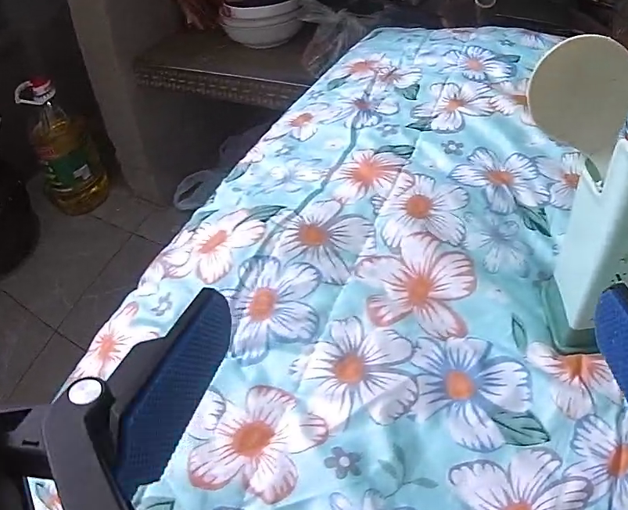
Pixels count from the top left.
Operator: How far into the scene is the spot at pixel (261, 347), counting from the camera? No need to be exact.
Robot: 27 cm
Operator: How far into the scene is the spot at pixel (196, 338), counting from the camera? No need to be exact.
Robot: 10 cm
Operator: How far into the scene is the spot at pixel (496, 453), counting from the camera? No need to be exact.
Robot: 21 cm
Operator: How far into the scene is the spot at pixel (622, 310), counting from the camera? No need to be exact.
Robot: 9 cm
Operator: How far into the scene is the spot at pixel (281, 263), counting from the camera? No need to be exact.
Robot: 29 cm
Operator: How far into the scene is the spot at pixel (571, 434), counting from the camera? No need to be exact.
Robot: 21 cm
